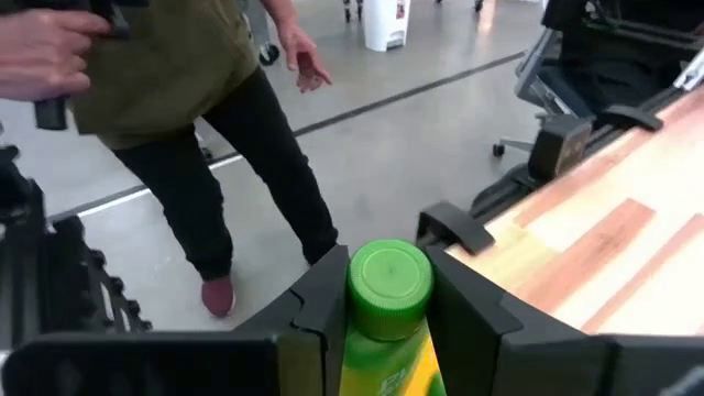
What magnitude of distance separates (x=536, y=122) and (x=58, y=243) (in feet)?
7.518

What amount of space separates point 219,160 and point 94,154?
0.722m

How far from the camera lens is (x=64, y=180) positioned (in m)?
1.789

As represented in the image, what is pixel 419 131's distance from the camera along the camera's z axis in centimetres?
208.9

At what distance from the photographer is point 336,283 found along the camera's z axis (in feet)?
0.263

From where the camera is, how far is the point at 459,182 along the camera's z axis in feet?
5.684

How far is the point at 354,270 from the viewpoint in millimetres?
90

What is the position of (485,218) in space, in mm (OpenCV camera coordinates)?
(115, 16, 313)

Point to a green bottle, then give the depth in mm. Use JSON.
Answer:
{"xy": [387, 303], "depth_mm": 84}

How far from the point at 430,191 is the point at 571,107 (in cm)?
68.0

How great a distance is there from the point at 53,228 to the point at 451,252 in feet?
1.139

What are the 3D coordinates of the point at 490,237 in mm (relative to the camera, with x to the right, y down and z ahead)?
(109, 29, 289)

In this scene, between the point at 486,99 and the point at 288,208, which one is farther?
the point at 486,99

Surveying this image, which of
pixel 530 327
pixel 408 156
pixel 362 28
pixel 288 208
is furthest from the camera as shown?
pixel 362 28

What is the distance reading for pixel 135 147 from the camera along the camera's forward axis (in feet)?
2.583

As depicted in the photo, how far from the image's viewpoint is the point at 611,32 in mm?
635

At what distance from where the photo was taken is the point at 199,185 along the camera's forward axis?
0.951m

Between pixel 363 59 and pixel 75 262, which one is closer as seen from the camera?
pixel 75 262
